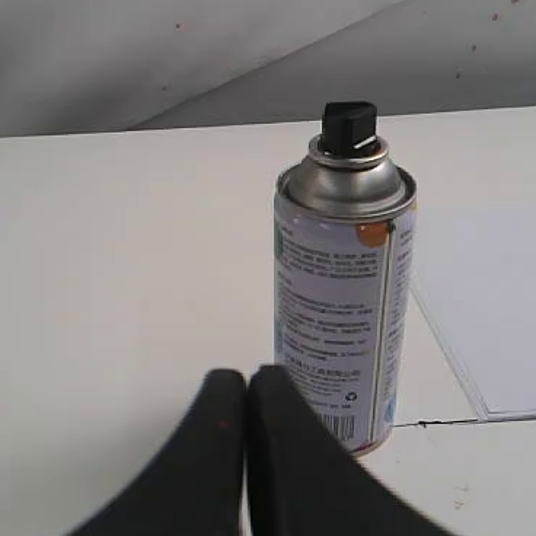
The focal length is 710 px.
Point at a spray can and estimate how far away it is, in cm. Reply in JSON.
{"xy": [345, 201], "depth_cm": 27.4}
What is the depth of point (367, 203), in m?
0.274
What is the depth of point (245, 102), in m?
0.760
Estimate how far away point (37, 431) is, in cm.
36.8
